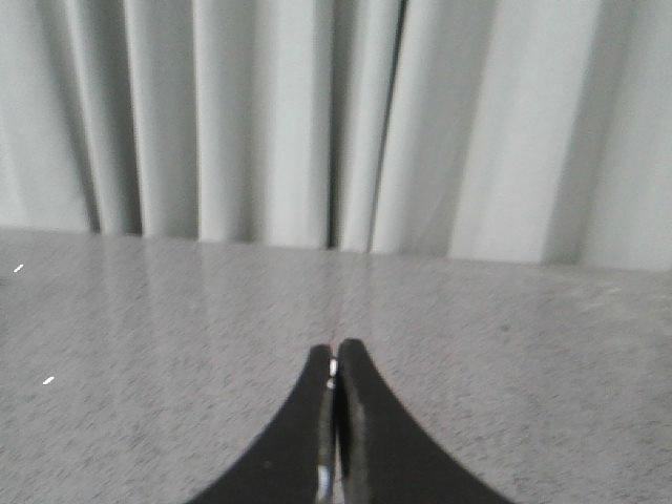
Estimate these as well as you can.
**How far apart are the spot at pixel (133, 25) and the spot at pixel (323, 117) in real space, point to point?
a. 15 centimetres b. 49 centimetres c. 27 centimetres d. 8 centimetres**
c. 27 centimetres

**Range to the spot at pixel (428, 43)?
a. 60 centimetres b. 17 centimetres c. 32 centimetres d. 9 centimetres**
a. 60 centimetres

**Range to the spot at pixel (22, 341)?
a. 32 centimetres b. 48 centimetres c. 70 centimetres**
b. 48 centimetres

